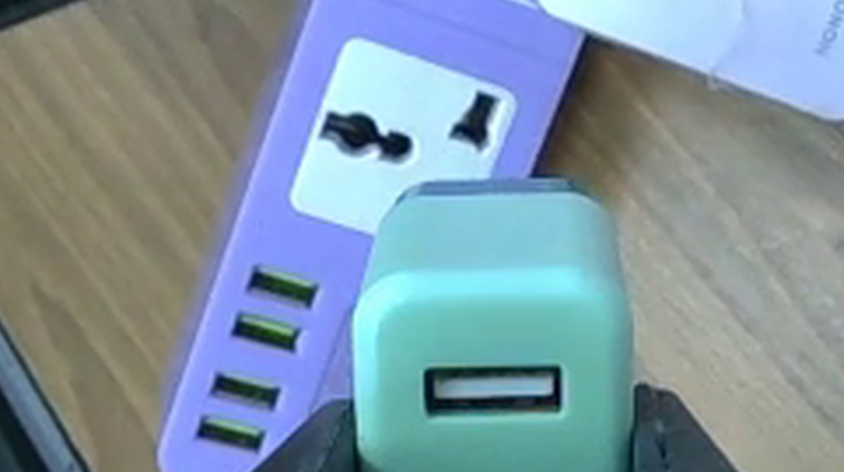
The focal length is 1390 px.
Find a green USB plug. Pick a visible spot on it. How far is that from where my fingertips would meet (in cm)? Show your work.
Where the fingertips would meet: at (504, 426), depth ~ 14.9 cm
Green USB plug: at (495, 309), depth ~ 12.6 cm
Ahead = object depth - fingertip depth = 12.6 - 14.9 = -2.3 cm
Right of the fingertips ~ 0.0 cm
Down from the fingertips ~ -1.4 cm
Straight-line distance = sqrt(ahead**2 + right**2 + down**2) = sqrt((-2.3)**2 + 0.0**2 + (-1.4)**2) = 2.7 cm
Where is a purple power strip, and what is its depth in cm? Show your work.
Pixel: (260, 351)
Opposite edges: (282, 71), (534, 166)
Span in pixels = sqrt((534 - 282)**2 + (166 - 71)**2) = 269 px
Real span ~ 5.0 cm
Depth = focal length * real span / span in pixels = 1390 * 5.0 / 269 = 25.8 cm
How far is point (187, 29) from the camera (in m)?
0.340
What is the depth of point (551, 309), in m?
0.126
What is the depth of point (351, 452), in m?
0.132
